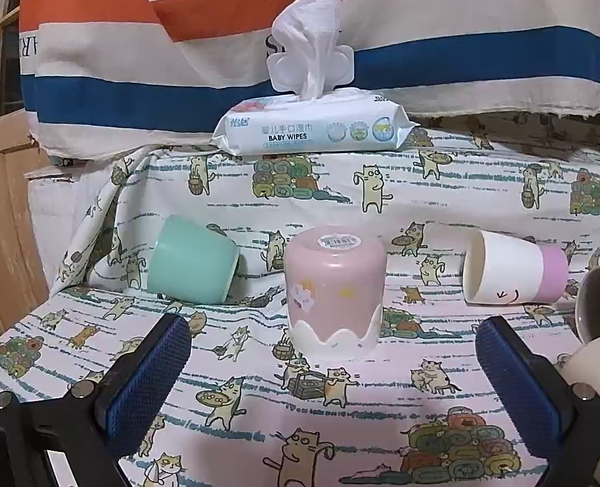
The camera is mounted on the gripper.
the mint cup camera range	0.339 m.
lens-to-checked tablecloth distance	Not in frame.
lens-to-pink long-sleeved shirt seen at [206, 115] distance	No pink long-sleeved shirt in this image.
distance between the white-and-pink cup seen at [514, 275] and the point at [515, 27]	0.302 m.
